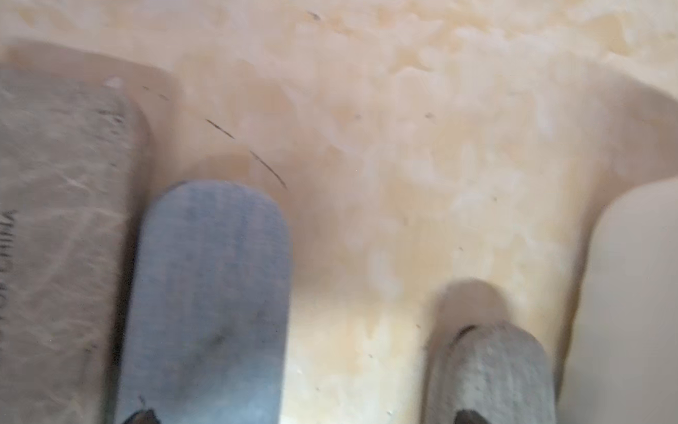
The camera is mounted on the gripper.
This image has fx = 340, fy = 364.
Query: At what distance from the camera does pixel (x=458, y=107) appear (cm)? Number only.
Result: 20.2
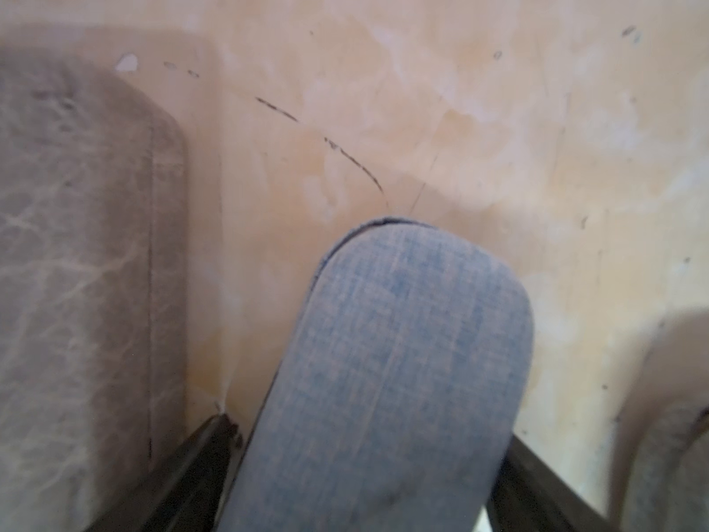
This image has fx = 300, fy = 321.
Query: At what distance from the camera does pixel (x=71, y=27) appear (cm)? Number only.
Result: 8.5
